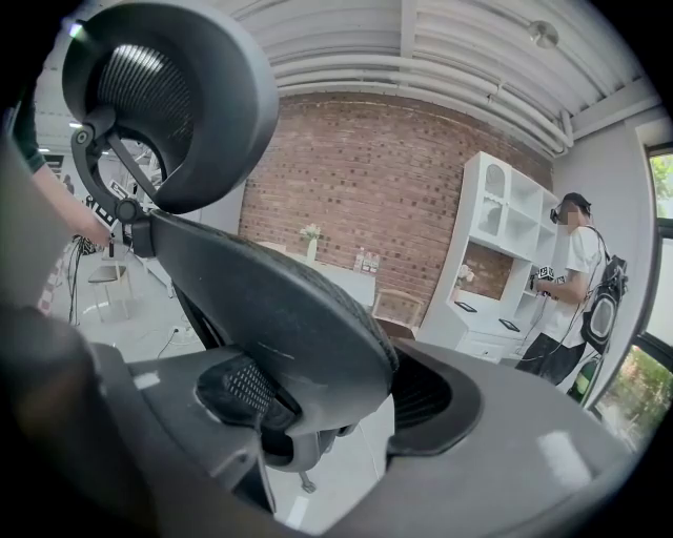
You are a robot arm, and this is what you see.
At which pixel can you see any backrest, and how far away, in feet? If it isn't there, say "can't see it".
x=285, y=314, 0.2 ft

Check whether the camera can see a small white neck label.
No.

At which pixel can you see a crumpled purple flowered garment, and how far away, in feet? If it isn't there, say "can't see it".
can't see it

